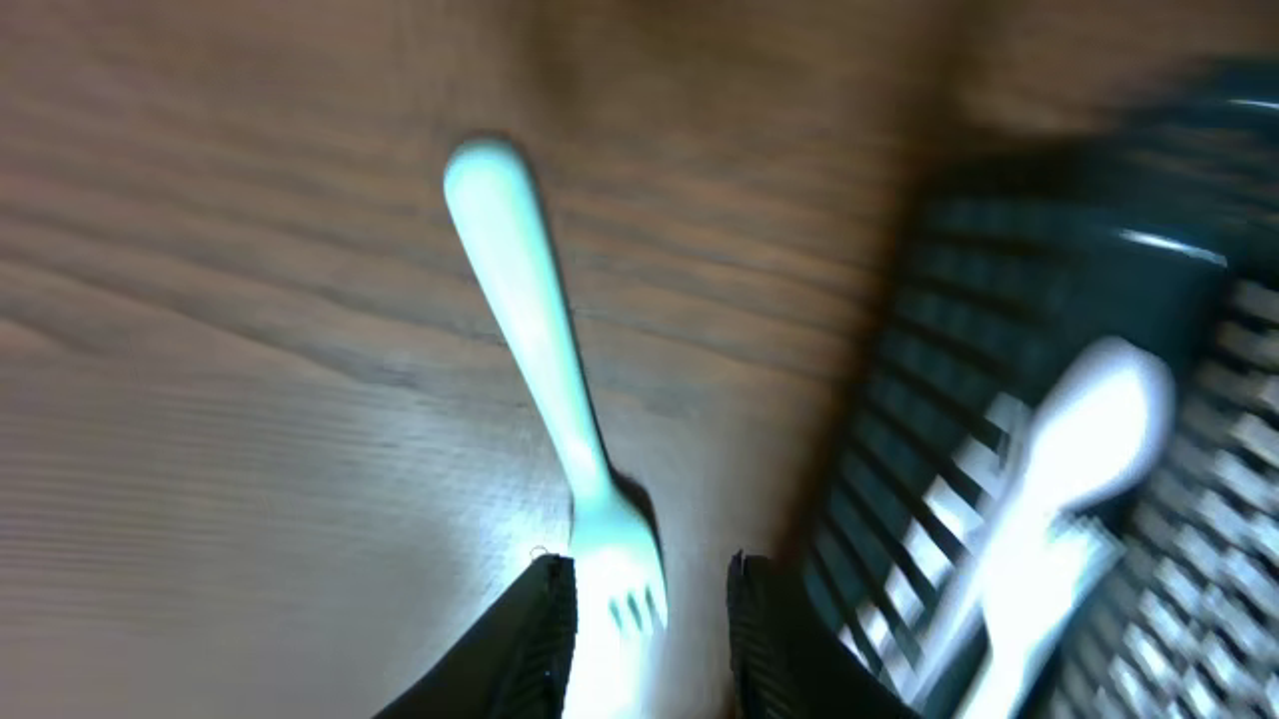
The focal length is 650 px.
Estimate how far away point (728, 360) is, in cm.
19.7
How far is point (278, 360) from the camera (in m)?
0.181
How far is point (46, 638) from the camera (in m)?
0.194
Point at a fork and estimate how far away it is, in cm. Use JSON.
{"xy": [490, 192], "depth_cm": 17.4}
